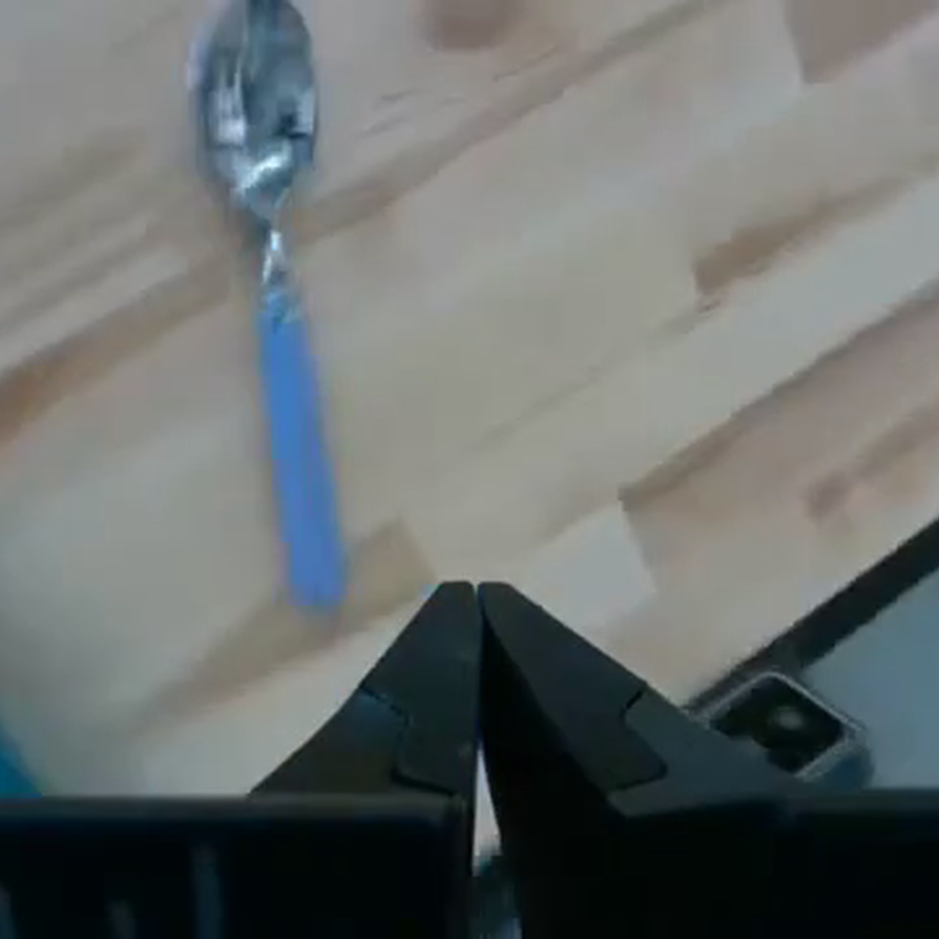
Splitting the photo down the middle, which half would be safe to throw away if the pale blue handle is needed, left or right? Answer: right
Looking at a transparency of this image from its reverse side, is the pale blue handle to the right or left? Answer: right
